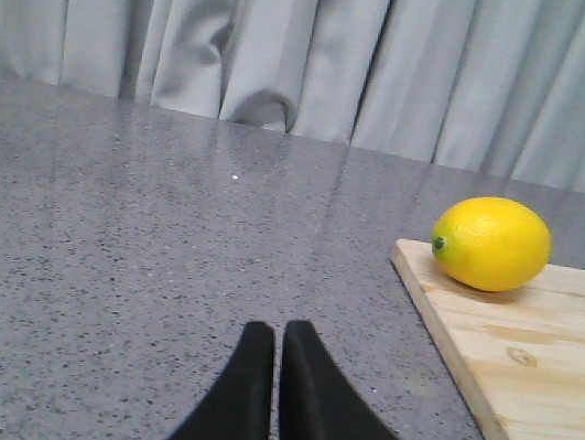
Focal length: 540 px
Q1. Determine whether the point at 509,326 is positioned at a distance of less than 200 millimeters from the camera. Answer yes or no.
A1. no

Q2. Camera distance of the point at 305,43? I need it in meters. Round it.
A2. That's 0.68 meters.

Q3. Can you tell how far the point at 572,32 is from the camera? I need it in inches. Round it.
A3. 28 inches.

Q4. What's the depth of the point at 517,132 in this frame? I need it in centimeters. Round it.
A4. That's 77 centimeters.

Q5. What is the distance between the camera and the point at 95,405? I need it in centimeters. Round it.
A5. I'd estimate 24 centimeters.

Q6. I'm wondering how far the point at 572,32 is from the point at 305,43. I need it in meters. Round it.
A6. My estimate is 0.34 meters.

